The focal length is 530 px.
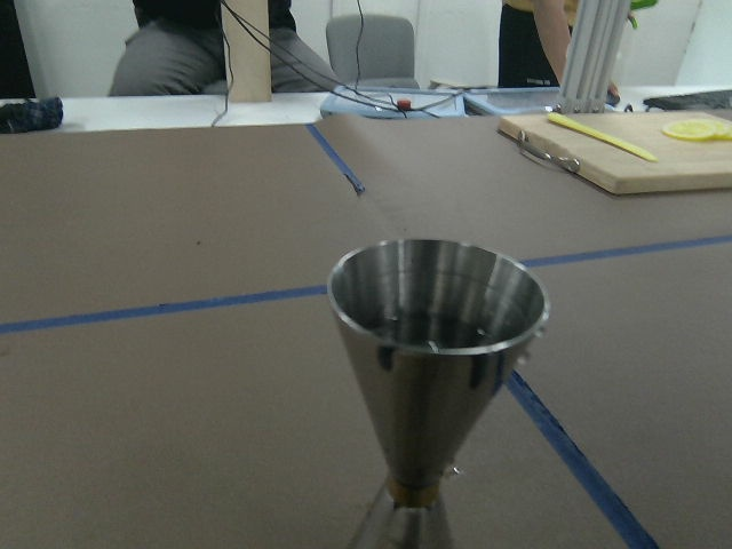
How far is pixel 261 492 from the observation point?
20.6cm

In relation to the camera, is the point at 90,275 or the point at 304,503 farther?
the point at 90,275

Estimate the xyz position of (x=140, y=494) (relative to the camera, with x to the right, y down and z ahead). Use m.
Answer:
(-0.087, 0.083, 0.203)

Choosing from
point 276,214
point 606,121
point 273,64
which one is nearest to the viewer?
point 276,214

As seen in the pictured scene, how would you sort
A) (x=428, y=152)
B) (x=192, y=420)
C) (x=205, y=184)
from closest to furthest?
(x=192, y=420) < (x=205, y=184) < (x=428, y=152)

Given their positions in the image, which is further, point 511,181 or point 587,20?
point 587,20

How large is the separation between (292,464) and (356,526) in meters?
0.038

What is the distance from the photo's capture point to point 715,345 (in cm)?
29.9

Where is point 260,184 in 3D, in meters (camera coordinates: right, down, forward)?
(-0.097, -0.085, 0.485)

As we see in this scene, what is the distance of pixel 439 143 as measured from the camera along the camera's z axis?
0.624 meters

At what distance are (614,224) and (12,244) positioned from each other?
0.459m

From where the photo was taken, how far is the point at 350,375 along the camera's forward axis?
26.6 centimetres

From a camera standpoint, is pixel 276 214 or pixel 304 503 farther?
pixel 276 214

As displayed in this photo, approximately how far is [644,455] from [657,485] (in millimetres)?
15

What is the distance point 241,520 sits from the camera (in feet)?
0.640

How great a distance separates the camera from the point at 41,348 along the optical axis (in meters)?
0.274

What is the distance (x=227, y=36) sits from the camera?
113.9 cm

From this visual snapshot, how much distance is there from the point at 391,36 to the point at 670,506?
2217 mm

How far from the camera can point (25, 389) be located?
24.8 centimetres

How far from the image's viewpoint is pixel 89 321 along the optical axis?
0.971 feet

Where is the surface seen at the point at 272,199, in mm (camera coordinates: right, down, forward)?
(-81, -67, 457)

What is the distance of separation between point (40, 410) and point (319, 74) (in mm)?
1317

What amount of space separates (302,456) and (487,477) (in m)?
0.076
